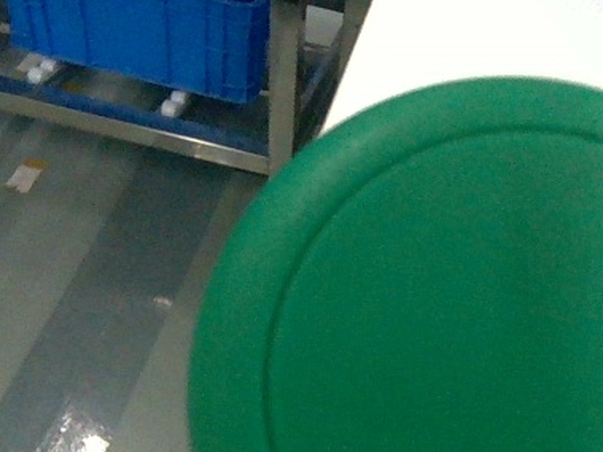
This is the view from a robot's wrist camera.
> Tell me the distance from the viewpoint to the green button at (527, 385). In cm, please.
6.7 cm
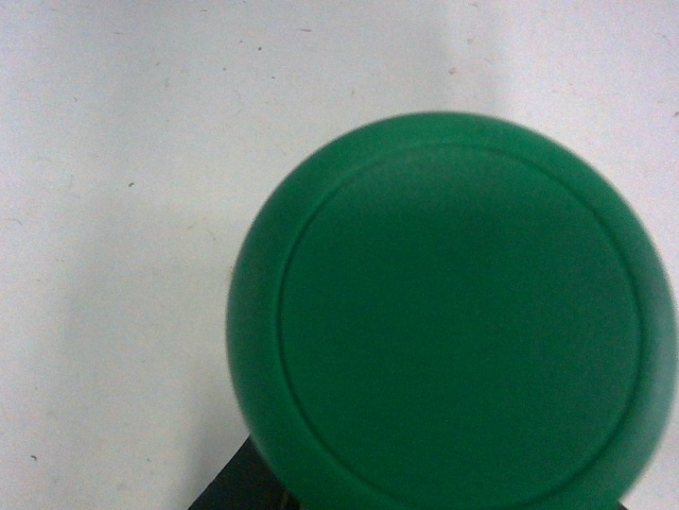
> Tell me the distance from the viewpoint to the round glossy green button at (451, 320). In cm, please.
6.0 cm
